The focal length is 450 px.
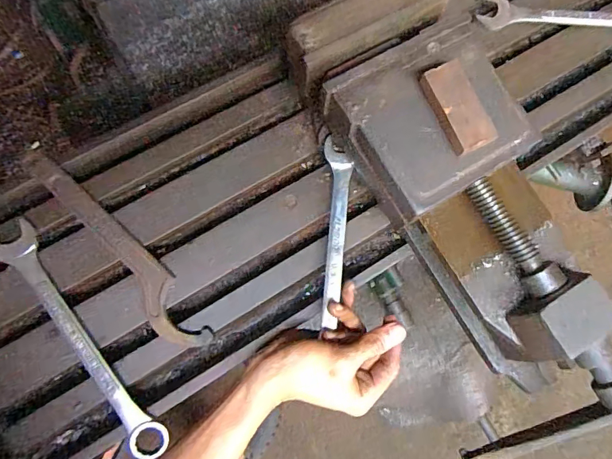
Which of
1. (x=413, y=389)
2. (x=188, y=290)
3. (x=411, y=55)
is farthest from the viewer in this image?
(x=413, y=389)

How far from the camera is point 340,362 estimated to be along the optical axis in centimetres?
37.3

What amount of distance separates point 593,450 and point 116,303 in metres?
1.48

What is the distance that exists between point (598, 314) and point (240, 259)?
1.027 feet

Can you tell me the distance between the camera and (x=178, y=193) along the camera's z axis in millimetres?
457

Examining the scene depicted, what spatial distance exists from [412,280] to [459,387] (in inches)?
5.89

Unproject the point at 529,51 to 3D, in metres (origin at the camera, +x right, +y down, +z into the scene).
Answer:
(0.266, -0.213, 0.504)

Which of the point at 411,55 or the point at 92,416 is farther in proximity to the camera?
the point at 92,416

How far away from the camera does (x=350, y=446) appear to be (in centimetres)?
134.1

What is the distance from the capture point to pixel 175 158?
0.47 meters

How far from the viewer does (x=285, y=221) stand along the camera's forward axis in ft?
1.48

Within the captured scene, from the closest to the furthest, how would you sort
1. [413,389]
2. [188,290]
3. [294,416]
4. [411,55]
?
1. [411,55]
2. [188,290]
3. [413,389]
4. [294,416]

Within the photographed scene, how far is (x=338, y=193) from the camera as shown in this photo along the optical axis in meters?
0.43

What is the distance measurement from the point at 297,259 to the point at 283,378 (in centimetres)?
11.4

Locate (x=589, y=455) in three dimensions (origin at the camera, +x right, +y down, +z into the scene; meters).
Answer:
(0.838, 0.665, 1.303)

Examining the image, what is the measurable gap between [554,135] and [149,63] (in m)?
0.57

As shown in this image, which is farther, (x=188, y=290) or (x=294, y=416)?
(x=294, y=416)

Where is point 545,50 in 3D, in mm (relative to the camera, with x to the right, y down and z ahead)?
(286, -213, 503)

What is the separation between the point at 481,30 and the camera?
19.57 inches

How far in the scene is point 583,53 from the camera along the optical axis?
0.50m

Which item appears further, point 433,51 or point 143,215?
point 143,215

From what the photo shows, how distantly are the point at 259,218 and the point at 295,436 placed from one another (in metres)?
1.12

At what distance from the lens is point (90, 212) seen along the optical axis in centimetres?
45.2
